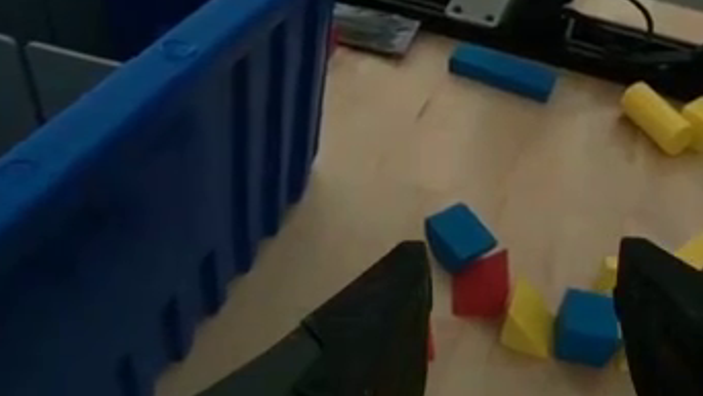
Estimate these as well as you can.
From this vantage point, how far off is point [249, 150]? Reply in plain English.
The camera sees point [249, 150] at a depth of 32.5 centimetres.
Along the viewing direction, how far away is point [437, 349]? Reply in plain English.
From where the picture was taken, point [437, 349] is about 38.0 centimetres away.
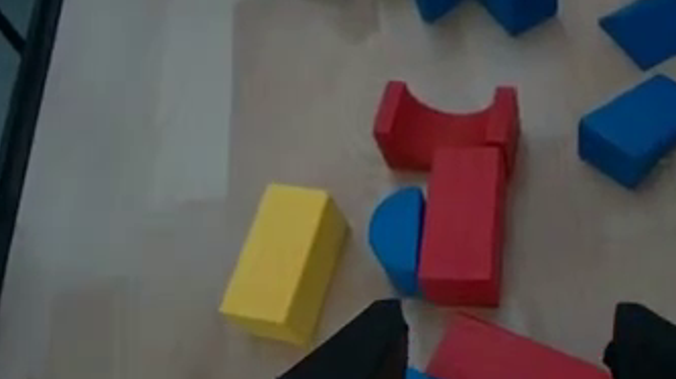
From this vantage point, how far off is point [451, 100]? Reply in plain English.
The camera sees point [451, 100] at a depth of 32.7 centimetres.
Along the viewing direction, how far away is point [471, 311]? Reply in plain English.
From where the picture was taken, point [471, 311] is about 26.6 centimetres away.
